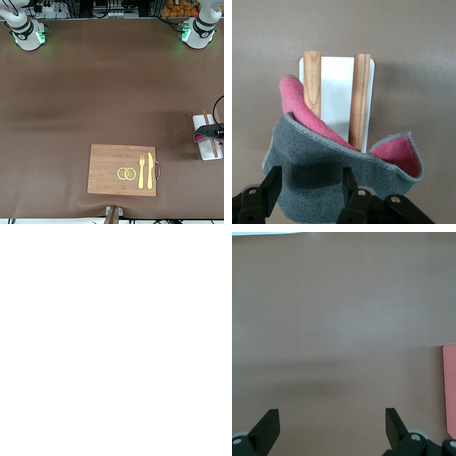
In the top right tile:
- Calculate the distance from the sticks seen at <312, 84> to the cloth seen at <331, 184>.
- 0.087 m
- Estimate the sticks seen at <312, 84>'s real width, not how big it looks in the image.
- 0.014 m
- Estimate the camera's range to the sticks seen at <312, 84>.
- 0.144 m
